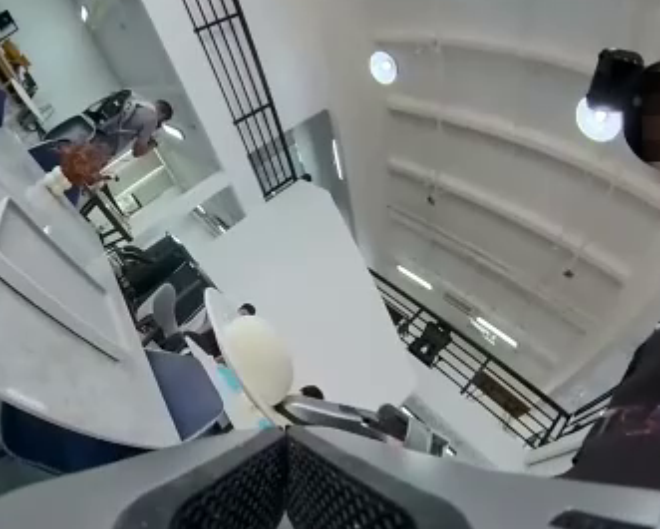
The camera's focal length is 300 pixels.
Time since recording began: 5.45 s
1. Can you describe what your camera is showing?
A tilted view of a bright indoor space with white walls, a high ceiling with lights, black railings, tables and chairs, and people on the left, with dark textured gripper parts at the bottom edge.
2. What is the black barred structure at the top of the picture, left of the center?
A metal railing
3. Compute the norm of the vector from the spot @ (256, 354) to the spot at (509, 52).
about 5.44 meters
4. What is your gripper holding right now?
Nothing that can be seen
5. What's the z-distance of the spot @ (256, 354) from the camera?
about 0.24 meters
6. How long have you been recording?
5.45 seconds
